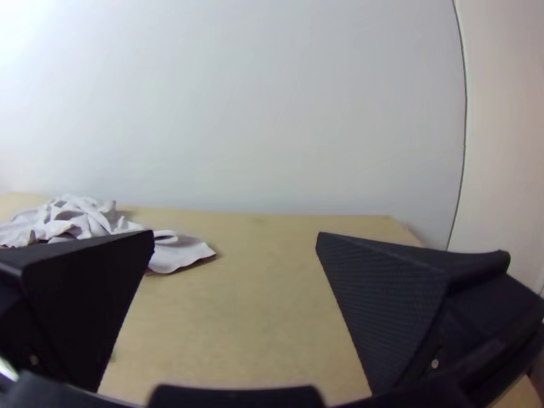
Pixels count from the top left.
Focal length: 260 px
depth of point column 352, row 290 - 9 cm
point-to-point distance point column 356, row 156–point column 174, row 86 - 45 cm
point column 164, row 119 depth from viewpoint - 54 cm
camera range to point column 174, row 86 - 52 cm
